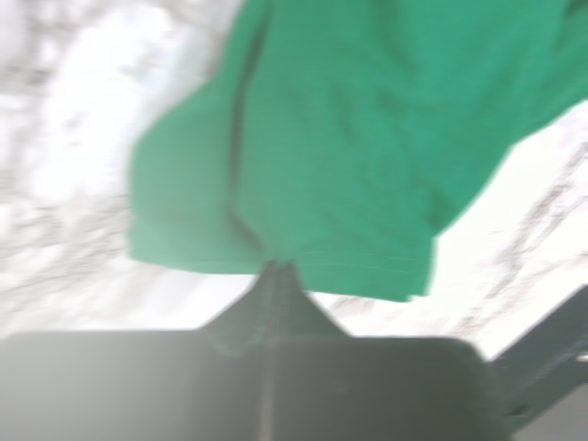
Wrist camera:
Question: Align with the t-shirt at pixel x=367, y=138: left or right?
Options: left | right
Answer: right

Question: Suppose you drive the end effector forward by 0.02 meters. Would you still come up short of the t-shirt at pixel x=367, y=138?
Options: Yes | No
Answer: Yes

